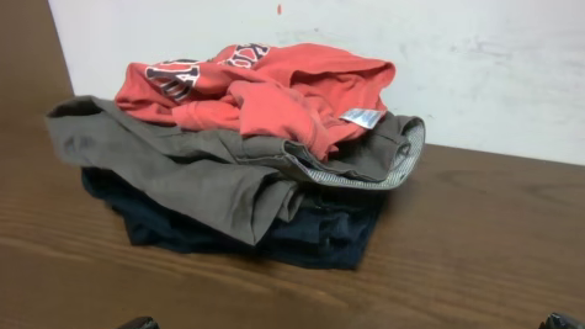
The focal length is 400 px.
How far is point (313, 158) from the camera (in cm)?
28.9
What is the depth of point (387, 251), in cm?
38.4
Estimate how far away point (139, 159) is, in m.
0.29
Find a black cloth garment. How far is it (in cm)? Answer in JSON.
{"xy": [319, 242], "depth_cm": 32.7}
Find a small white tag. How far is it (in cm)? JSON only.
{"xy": [363, 116], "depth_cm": 38.0}
